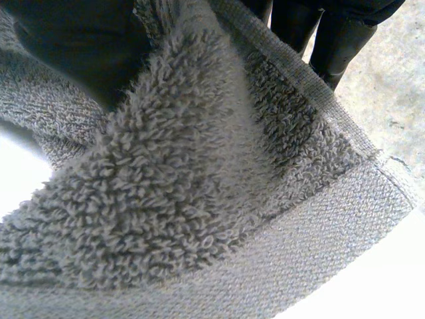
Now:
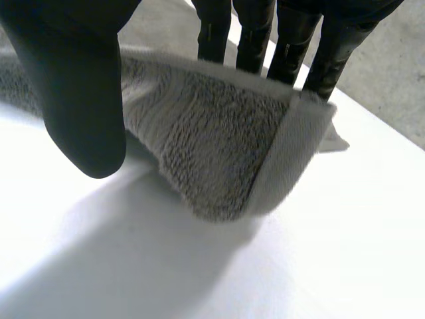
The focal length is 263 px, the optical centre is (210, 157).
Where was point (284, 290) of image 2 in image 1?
out of view
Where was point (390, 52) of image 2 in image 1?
[365, 98]
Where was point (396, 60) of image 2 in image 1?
[370, 106]
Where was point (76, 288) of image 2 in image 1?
out of view
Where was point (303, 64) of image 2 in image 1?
hidden
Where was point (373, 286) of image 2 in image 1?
out of view
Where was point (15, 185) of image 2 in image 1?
out of view
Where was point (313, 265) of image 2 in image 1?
out of view
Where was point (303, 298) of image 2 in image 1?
out of view
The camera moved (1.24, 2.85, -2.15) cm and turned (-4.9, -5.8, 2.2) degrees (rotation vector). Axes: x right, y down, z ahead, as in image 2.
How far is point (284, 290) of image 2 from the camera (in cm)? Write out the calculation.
In image 1: out of view, so can't triangulate
Depth ≈ 22.6 cm
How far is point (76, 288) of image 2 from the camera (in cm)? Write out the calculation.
In image 1: out of view, so can't triangulate
Depth ≈ 17.4 cm
